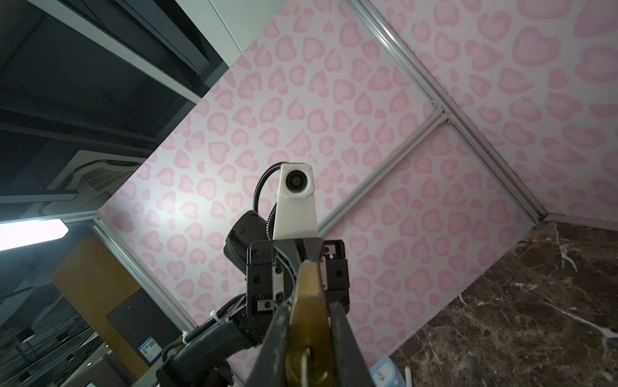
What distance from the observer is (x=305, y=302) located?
77 mm

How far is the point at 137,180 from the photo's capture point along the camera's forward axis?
2.368 feet

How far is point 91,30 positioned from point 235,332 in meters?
1.853

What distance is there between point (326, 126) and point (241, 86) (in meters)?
0.298

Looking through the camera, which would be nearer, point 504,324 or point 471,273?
point 504,324

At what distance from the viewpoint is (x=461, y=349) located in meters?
0.499

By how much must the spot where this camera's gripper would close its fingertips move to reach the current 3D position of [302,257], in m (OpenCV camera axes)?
(-0.004, 0.000, 0.092)

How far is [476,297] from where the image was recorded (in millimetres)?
566

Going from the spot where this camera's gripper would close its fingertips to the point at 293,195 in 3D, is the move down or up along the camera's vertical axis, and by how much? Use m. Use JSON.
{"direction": "up", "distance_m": 0.049}

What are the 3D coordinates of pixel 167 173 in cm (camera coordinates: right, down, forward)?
(-46.4, -6.6, 71.8)

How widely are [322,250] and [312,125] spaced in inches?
21.53

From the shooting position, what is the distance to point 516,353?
42.0 centimetres

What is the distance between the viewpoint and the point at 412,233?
0.685m

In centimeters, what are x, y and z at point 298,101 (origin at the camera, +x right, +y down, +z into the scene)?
(-2.8, -27.5, 68.5)

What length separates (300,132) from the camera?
2.262 ft

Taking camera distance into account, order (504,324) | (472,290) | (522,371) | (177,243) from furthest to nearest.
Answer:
(177,243), (472,290), (504,324), (522,371)

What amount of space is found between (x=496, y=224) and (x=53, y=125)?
2.952 metres

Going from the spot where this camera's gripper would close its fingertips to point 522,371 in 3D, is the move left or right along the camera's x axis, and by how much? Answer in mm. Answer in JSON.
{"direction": "right", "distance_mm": 394}

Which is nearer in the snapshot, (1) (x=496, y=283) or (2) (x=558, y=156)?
(2) (x=558, y=156)

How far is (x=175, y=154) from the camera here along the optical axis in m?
0.713

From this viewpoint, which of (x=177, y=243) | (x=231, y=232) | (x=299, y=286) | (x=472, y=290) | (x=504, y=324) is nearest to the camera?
(x=299, y=286)

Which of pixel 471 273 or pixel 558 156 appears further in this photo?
pixel 471 273

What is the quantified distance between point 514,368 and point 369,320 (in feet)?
1.195

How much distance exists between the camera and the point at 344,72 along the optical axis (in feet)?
2.200

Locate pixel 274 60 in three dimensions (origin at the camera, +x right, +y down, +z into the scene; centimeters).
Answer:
(-10.5, -39.4, 68.1)

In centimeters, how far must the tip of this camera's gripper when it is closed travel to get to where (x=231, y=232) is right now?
21.9

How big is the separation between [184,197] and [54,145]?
7.187 feet
